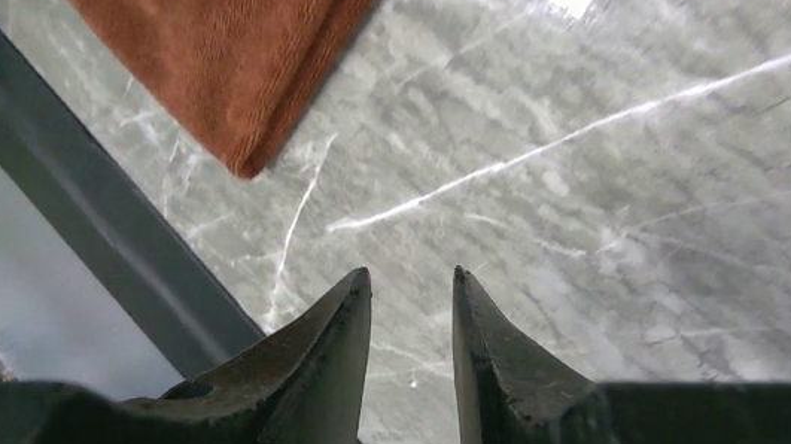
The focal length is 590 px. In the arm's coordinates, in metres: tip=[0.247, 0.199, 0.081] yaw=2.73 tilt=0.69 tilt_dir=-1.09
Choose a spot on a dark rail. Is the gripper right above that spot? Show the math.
Dark rail: at (93, 245)
Going straight down, the gripper lands at: (525, 189)
Offset right in the image ≈ -0.315 m
Offset up in the image ≈ -0.117 m
Image right, in the arm's axes = (cos(yaw), sin(yaw)) = (cos(2.73), sin(2.73)) = (-0.916, 0.400)
Image up, in the arm's axes = (-sin(yaw), cos(yaw)) = (-0.400, -0.916)
Move = offset right × image right + offset up × image up = -0.315 × (-0.916, 0.400) + (-0.117) × (-0.400, -0.916) = (0.335, -0.019) m
Target = tip + move = (0.247, 0.199) + (0.335, -0.019) = (0.582, 0.180) m
Length of the move = √(0.335² + (-0.019)²) = 0.336 m
Lined up (within 0.02 m)? 0.336 ≥ 0.02, so no
